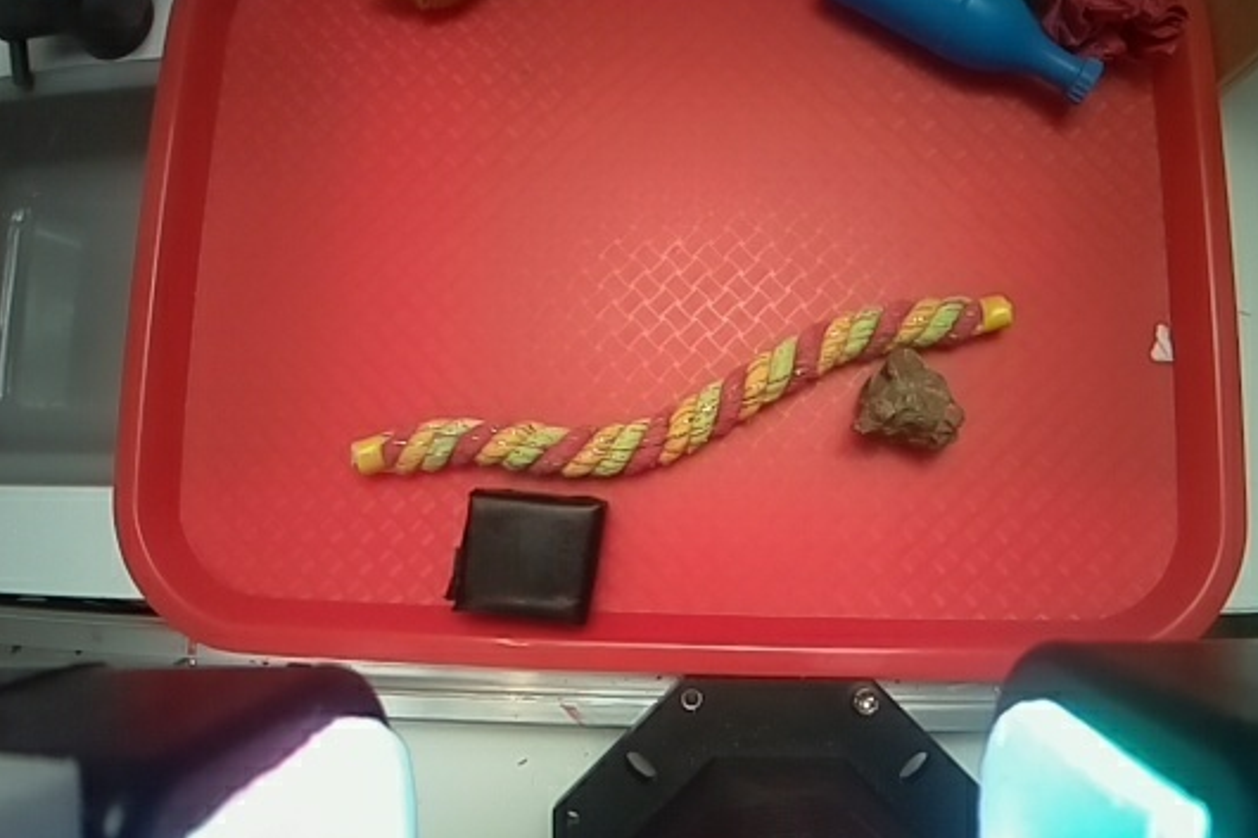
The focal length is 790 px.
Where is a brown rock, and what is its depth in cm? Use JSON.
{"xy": [912, 402], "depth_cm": 27.3}
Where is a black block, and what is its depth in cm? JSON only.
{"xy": [530, 554], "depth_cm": 27.2}
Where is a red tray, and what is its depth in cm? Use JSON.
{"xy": [680, 620], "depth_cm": 28.5}
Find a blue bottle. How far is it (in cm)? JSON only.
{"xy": [955, 3], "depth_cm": 27.8}
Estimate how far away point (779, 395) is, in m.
0.290
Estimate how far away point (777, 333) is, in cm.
29.6
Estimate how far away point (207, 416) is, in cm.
30.8
